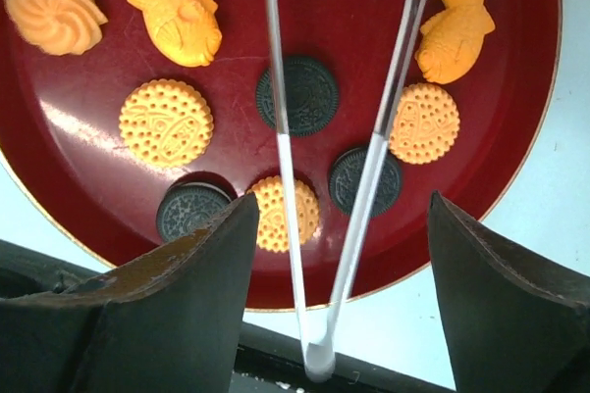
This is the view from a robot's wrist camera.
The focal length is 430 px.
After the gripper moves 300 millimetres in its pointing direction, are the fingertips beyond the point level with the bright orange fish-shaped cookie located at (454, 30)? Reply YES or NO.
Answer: YES.
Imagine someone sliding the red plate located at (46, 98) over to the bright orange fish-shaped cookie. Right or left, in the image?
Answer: Right.
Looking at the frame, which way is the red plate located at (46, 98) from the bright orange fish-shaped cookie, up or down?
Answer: Down.
